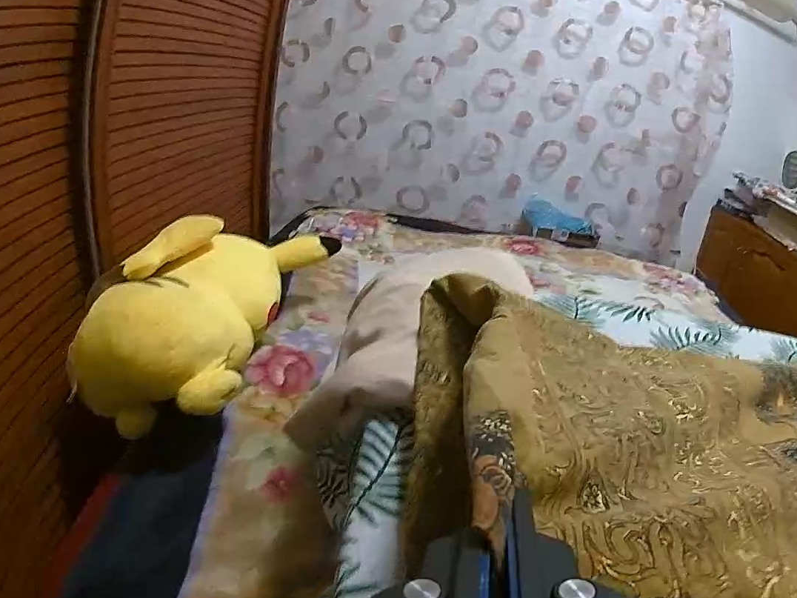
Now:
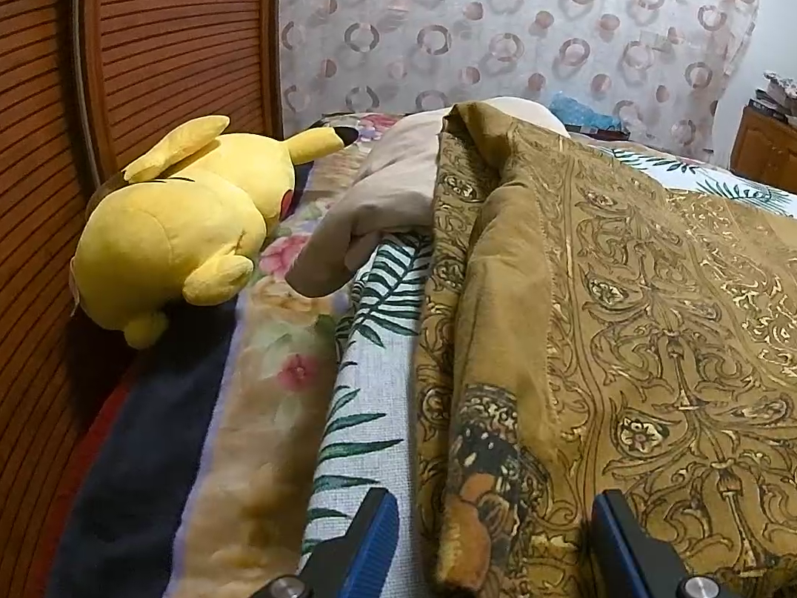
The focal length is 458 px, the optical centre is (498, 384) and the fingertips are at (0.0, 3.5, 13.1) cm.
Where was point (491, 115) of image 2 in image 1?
[469, 281]
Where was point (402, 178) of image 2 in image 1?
[387, 360]
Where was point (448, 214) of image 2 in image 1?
[426, 404]
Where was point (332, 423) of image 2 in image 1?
[342, 590]
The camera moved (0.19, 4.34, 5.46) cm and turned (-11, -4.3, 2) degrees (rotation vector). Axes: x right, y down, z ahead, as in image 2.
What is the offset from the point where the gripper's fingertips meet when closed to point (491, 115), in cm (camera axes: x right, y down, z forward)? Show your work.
In image 1: (469, 281)
Lens distortion: too large to triangulate
Depth ≈ 22.9 cm
Right of the camera ≈ -0.4 cm
Down from the camera ≈ -15.3 cm
Offset = (right, down, depth) - fingertips = (-0.4, -15.3, 22.9) - (0.0, 3.5, 13.1) = (-0.4, -18.8, 9.8) cm
Between the fingers? no
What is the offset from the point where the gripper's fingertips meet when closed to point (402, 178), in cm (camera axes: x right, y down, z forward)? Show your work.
In image 1: (387, 360)
Lens distortion: too large to triangulate
Depth ≈ 22.2 cm
Right of the camera ≈ -5.1 cm
Down from the camera ≈ -10.9 cm
Offset = (right, down, depth) - fingertips = (-5.1, -10.9, 22.2) - (0.0, 3.5, 13.1) = (-5.1, -14.4, 9.1) cm
Between the fingers? no
